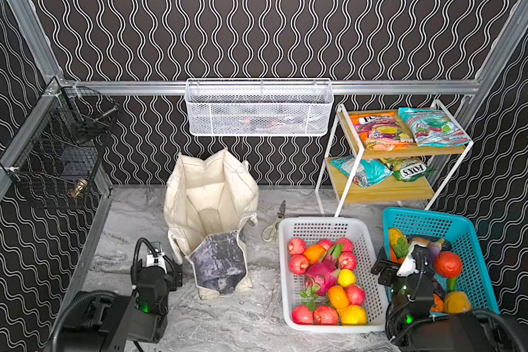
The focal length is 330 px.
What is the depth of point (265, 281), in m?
0.99
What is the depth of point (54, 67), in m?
0.90
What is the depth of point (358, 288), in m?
0.91
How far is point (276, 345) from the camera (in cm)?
87.4
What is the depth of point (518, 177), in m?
0.81
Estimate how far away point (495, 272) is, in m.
0.88
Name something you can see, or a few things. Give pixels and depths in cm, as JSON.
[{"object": "orange snack bag", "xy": [378, 132], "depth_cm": 84.1}, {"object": "white wooden two-tier shelf", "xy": [397, 153], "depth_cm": 83.8}, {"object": "green pink snack bag", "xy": [430, 128], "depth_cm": 86.2}, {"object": "green candy bag", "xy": [406, 169], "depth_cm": 101.9}, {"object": "teal white snack bag", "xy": [369, 171], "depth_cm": 101.0}]
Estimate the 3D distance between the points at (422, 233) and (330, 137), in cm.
42.5
